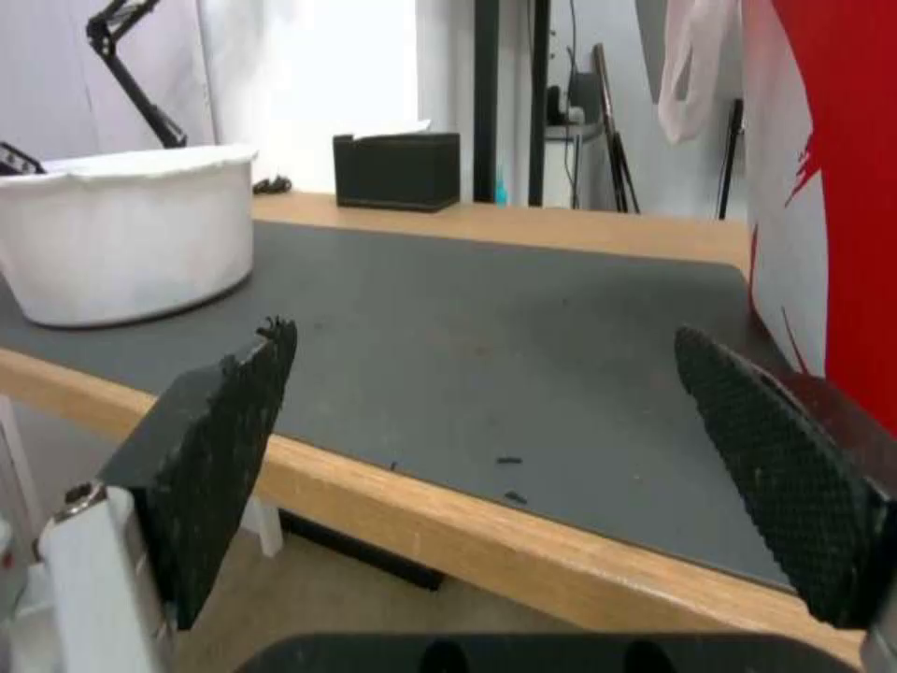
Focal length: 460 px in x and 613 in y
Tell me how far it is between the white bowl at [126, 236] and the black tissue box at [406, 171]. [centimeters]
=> 46.7 centimeters
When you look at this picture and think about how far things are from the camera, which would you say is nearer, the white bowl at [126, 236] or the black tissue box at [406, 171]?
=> The white bowl
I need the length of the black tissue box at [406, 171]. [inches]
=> 8.8 inches
